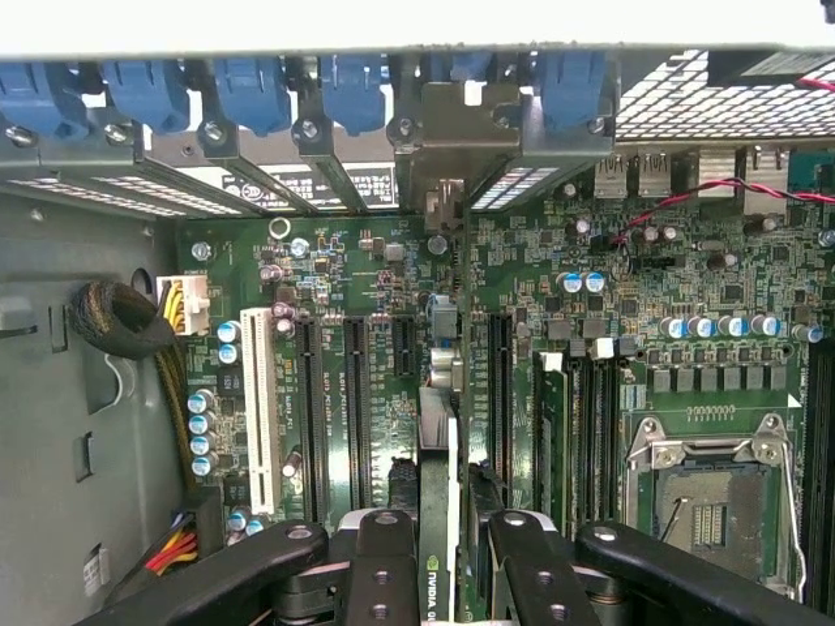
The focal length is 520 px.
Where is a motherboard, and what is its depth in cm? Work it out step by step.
Position in the image: (621, 371)
Endpoints: (194, 413), (817, 371)
Size in the image = sqrt((817 - 194)^2 + (413 - 371)^2) = 624 px
Real size ≈ 27.4 cm
Depth = focal length * real size / size in the image = 520 * 27.4 / 624 = 22.8 cm
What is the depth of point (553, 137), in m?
0.109
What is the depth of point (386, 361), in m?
0.223
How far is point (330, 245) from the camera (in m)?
0.218
